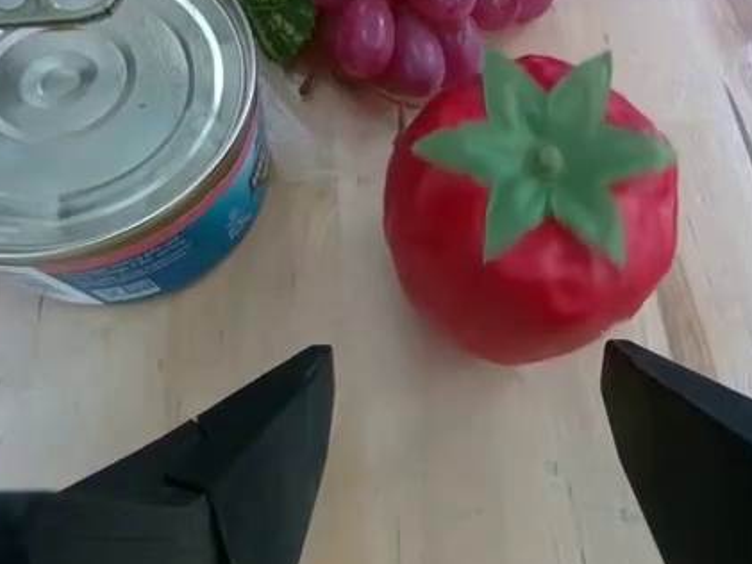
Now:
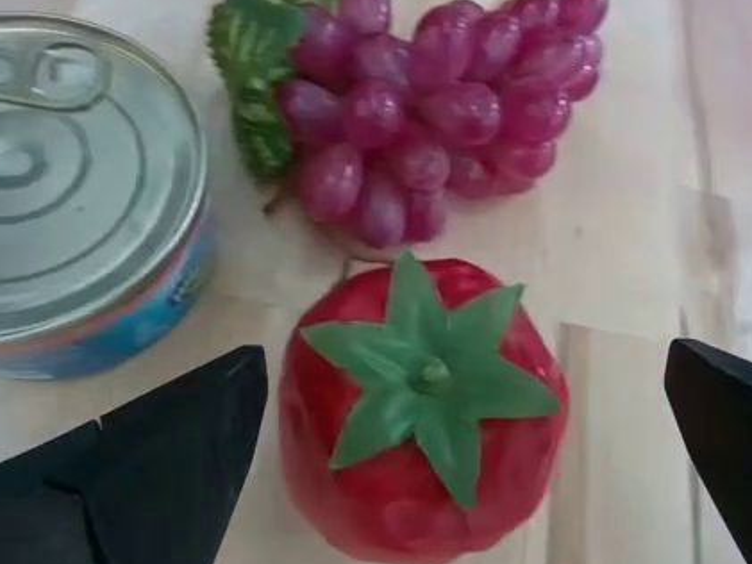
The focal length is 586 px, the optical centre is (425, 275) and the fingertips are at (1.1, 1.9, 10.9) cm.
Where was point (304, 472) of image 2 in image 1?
[446, 281]
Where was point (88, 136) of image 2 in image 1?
[122, 38]
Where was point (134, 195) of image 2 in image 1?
[190, 84]
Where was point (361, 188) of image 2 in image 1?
[395, 33]
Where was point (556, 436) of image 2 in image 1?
[674, 188]
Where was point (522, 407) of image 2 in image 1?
[644, 164]
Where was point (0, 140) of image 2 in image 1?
[40, 60]
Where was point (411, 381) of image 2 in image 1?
[530, 169]
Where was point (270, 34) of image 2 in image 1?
out of view
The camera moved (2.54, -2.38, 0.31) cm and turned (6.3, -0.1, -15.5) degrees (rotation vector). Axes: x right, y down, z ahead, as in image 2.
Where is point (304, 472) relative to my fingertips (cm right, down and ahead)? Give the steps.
Match in image 1: (446, 281)
Lens distortion: small
With the camera's turn undone = (446, 281) rotated by (-6.3, 0.1, 15.5) degrees = (436, 351)
Parallax in x = 436 - 304 = 132 px
Pixels from centre = 436 - 425 = 11 px
Depth = (focal length * move right - pixels from centre * move ahead) / parallax = (586 * 2.54 - 11 * 0.31) / 132 = (1488.44 - 3.41) / 132 = 1485.03 / 132 = 11.3 cm
Right of the camera = (x - centre x) * depth / focal length = (304 - 425) * 11.3 / 586 = -2.3 cm
Down from the camera = (y - centre y) * depth / focal length = (472 - 275) * 11.3 / 586 = 3.8 cm
From the fingertips = (right, down, depth) - fingertips = (-2.3, 3.8, 11.3) - (1.1, 1.9, 10.9) = (-3.4, 1.9, 0.4) cm
If I closed now, would that point be between the fingertips? no
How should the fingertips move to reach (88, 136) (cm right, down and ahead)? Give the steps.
Match in image 1: (122, 38)
Lens distortion: small
With the camera's turn undone = (122, 38) rotated by (-6.3, 0.1, 15.5) degrees = (199, 42)
Parallax in x = 199 - 88 = 111 px
Pixels from centre = 199 - 425 = -226 px
Depth = (focal length * move right - pixels from centre * move ahead) / parallax = (586 * 2.54 - (-226) * 0.31) / 111 = (1488.44 - (-70.06)) / 111 = 1558.5 / 111 = 14.0 cm
Right of the camera = (x - centre x) * depth / focal length = (88 - 425) * 14.0 / 586 = -8.1 cm
Down from the camera = (y - centre y) * depth / focal length = (136 - 275) * 14.0 / 586 = -3.3 cm
From the fingertips = (right, down, depth) - fingertips = (-8.1, -3.3, 14.0) - (1.1, 1.9, 10.9) = (-9.2, -5.2, 3.1) cm
If I closed now, would that point be between the fingertips? no
